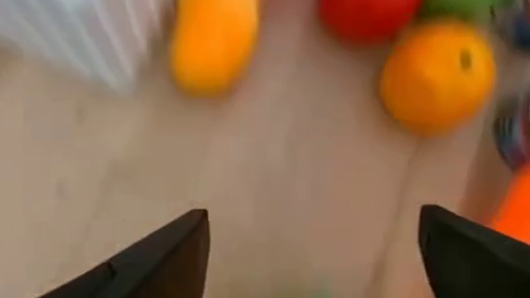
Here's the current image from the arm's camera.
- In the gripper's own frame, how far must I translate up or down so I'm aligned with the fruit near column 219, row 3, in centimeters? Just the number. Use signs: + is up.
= 5.2
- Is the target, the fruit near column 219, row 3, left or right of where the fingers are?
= left
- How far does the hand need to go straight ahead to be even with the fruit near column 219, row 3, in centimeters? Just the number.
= 17.0
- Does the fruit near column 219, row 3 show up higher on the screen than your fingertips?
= yes
